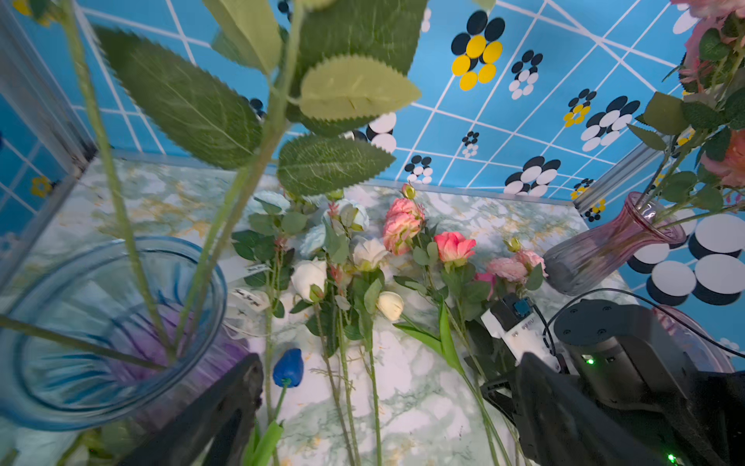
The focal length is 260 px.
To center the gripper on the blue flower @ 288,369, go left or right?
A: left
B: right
A
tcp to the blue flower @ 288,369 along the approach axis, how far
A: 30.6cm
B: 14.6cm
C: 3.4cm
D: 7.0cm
B
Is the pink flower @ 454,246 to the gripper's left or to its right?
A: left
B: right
B
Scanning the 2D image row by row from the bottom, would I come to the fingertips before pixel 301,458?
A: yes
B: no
B
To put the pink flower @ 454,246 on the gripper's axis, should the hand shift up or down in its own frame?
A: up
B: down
B
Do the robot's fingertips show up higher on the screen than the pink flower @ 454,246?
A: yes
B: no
B
